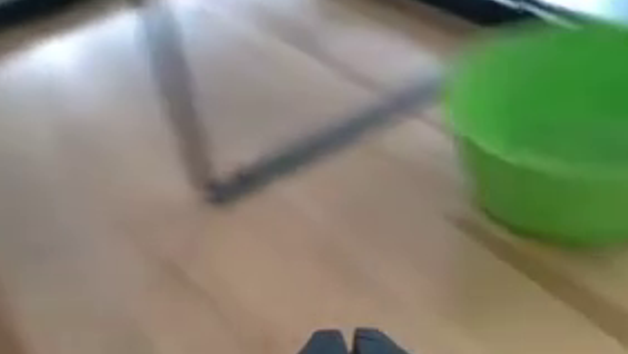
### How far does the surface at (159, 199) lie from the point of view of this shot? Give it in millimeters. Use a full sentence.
The surface at (159, 199) has a depth from the camera of 368 mm.

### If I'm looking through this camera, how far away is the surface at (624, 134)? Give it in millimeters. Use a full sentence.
The scene depth at the surface at (624, 134) is 352 mm.

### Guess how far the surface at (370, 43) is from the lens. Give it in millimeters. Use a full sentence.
The distance between the lens and the surface at (370, 43) is 474 mm.

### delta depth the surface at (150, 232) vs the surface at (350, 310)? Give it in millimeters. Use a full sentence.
From the viewpoint, the surface at (150, 232) is farther than the surface at (350, 310) by approximately 57 mm.

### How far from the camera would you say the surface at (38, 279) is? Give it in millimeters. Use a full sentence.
The distance between the camera and the surface at (38, 279) comes out to 331 mm.

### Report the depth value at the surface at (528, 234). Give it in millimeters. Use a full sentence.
From where the picture was taken, the surface at (528, 234) is about 313 mm away.

